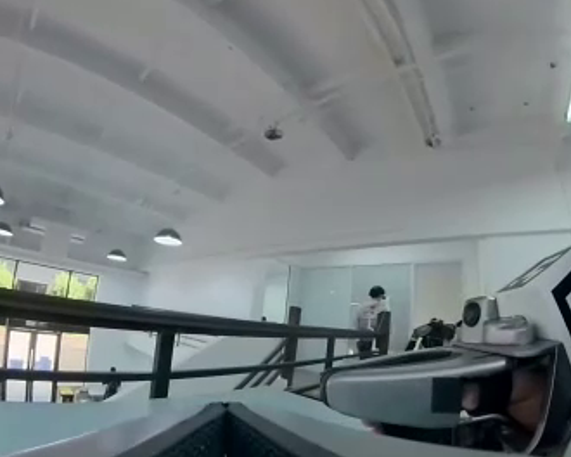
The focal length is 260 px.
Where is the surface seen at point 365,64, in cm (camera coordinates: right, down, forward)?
(97.0, -186.7, 288.9)

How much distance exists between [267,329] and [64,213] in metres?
6.501

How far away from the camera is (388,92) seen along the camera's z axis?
3.188 meters

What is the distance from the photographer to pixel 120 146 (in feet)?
13.140

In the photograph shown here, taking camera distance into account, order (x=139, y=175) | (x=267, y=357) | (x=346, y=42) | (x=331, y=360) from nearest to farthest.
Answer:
(x=331, y=360)
(x=346, y=42)
(x=267, y=357)
(x=139, y=175)

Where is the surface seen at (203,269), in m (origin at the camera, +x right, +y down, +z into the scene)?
(-1.805, 0.885, 5.547)

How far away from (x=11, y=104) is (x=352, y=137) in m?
5.313

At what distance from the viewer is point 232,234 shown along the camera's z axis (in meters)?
5.269

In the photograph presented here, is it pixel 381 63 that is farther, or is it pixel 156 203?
pixel 156 203

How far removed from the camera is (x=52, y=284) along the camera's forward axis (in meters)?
4.850

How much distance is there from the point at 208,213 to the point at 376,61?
430.6cm

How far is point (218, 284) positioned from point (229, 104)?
3459mm

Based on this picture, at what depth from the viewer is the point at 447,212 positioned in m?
3.557

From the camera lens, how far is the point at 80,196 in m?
4.711

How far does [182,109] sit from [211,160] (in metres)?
1.278

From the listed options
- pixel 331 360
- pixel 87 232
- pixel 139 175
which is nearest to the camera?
pixel 331 360

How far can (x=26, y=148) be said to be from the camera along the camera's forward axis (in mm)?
3295

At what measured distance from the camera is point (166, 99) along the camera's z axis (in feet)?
10.859

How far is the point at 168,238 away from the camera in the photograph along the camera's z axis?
4.483 metres

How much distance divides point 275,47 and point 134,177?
11.902 ft

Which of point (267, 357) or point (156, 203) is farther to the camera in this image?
point (156, 203)

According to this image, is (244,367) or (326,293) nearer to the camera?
(244,367)

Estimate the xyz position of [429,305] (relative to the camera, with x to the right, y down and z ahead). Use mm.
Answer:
(2737, 1331, 4654)
